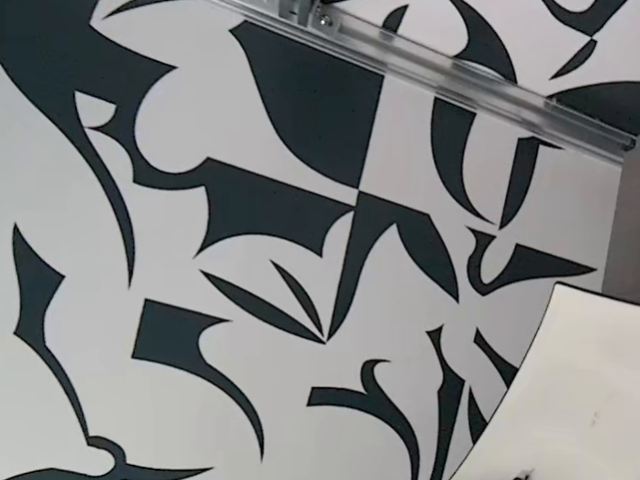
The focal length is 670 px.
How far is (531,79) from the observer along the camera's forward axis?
2.457 feet

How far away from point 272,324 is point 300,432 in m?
0.110

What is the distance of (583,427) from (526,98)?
43.4cm

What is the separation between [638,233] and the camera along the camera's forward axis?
0.664 metres

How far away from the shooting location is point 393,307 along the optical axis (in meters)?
0.753

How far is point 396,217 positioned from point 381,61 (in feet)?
0.530

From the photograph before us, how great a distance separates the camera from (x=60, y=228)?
2.404 ft

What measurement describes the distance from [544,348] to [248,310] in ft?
1.053

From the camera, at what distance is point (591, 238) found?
79.0 centimetres

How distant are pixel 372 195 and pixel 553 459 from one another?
1.242ft

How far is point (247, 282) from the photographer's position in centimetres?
74.1

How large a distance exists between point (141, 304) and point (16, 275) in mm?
105

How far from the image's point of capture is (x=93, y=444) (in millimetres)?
703

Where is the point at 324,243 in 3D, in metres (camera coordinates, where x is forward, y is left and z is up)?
(0.756, -0.011, -0.006)

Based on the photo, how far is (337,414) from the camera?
28.72 inches

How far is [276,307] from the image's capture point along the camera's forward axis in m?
0.740

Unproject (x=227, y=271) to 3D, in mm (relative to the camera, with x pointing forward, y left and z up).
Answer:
(741, 86, -34)

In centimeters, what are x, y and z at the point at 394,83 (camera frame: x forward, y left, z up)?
(79.2, -9.1, 16.5)
